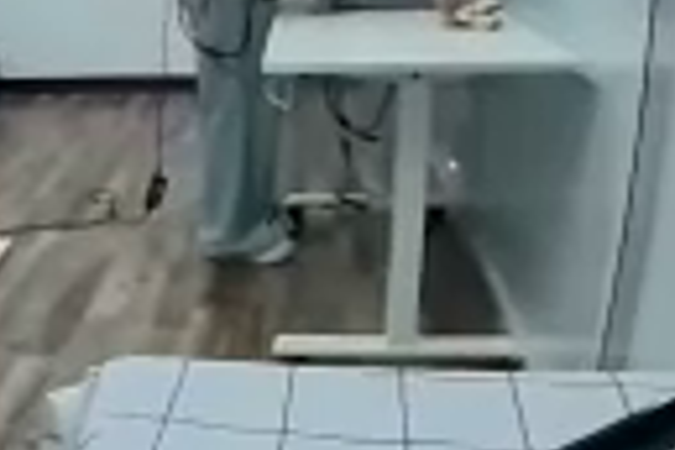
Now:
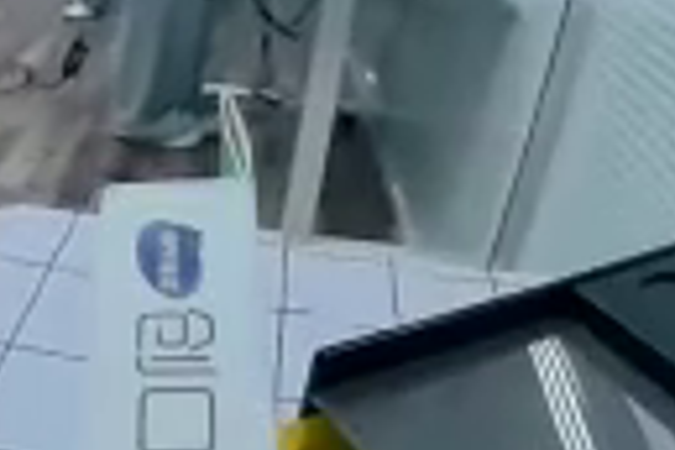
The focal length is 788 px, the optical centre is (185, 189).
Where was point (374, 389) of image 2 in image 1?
out of view
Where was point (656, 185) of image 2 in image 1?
out of view
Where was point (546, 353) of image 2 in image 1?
out of view
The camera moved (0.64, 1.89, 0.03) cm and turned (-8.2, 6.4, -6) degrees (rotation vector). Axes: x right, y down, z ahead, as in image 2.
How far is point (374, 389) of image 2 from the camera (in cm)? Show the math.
In image 1: out of view, so can't triangulate
Depth ≈ 29.3 cm
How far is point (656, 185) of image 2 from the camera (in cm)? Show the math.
In image 1: out of view, so can't triangulate
Depth ≈ 87.9 cm
